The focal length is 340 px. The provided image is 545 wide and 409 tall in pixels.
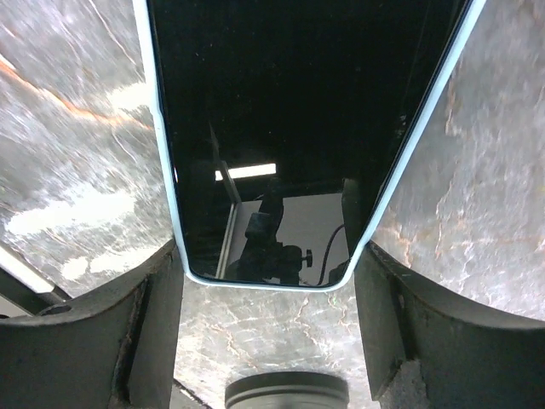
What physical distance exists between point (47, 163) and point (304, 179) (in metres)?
0.090

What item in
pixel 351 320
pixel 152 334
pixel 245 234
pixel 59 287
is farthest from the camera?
pixel 351 320

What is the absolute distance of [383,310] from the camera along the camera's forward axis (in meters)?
0.107

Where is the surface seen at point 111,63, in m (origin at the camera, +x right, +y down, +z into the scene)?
(-0.046, -0.040, 0.092)

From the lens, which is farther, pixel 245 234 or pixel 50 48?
pixel 245 234

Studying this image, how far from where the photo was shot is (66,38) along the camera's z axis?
88 millimetres

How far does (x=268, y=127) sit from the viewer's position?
3.71 inches

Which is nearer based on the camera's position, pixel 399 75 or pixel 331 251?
pixel 399 75

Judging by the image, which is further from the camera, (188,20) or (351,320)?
(351,320)

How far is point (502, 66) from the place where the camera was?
9.6cm

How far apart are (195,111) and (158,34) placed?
0.067 ft

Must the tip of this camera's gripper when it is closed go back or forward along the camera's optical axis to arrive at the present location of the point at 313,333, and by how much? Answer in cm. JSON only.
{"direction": "forward", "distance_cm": 7.0}

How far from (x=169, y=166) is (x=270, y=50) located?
48 mm

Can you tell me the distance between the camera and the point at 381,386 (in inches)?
4.34

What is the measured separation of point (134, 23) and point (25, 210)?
0.304ft

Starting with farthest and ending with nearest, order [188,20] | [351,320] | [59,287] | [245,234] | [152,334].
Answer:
1. [351,320]
2. [59,287]
3. [245,234]
4. [152,334]
5. [188,20]

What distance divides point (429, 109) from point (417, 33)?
21mm

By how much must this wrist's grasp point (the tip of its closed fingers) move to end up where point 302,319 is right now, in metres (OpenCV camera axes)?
(0.017, 0.052, 0.055)

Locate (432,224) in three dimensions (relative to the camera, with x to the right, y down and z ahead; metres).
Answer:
(0.067, 0.008, 0.145)

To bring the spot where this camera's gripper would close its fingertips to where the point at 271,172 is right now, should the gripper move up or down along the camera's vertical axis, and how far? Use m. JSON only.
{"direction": "up", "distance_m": 0.029}

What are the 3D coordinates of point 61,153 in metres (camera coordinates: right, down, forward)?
(-0.074, -0.018, 0.113)

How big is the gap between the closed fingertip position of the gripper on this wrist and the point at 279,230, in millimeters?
27

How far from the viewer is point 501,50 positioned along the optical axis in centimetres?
9.3

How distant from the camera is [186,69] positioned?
84 millimetres

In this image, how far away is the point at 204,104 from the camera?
0.090m

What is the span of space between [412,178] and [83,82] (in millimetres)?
114

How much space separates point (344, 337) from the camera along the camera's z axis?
225mm
